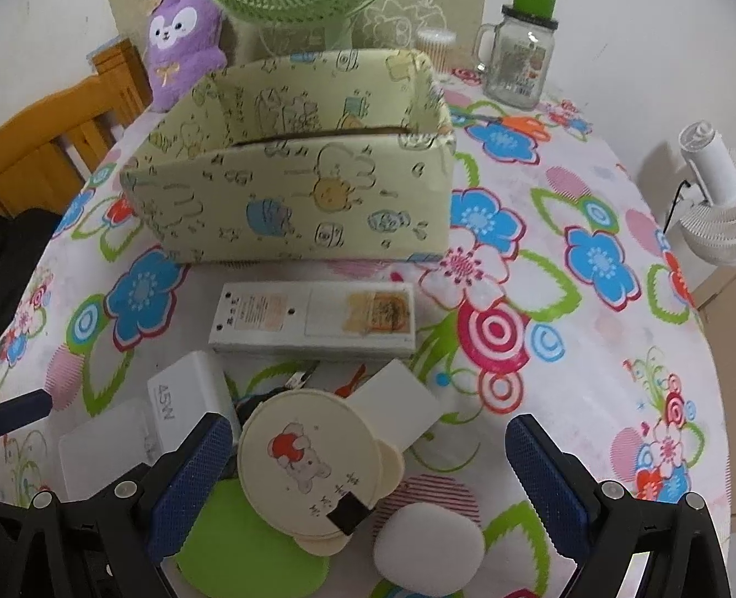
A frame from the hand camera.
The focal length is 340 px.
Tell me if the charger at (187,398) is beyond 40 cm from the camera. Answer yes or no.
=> No.
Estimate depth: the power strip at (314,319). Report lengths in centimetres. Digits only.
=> 18.9
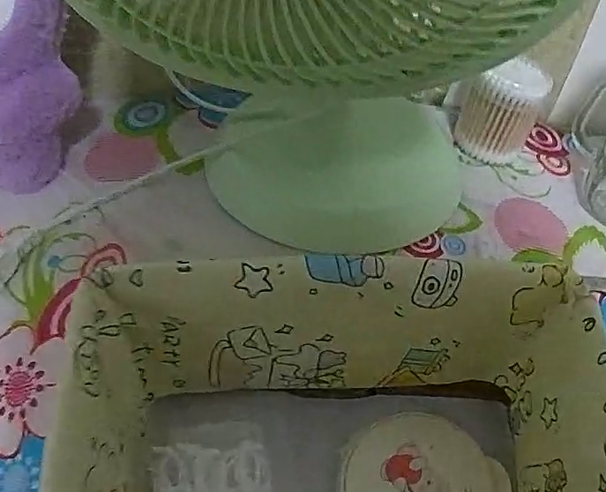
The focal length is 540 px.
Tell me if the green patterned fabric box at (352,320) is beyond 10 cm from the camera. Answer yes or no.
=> Yes.
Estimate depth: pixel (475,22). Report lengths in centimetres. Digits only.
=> 17.5
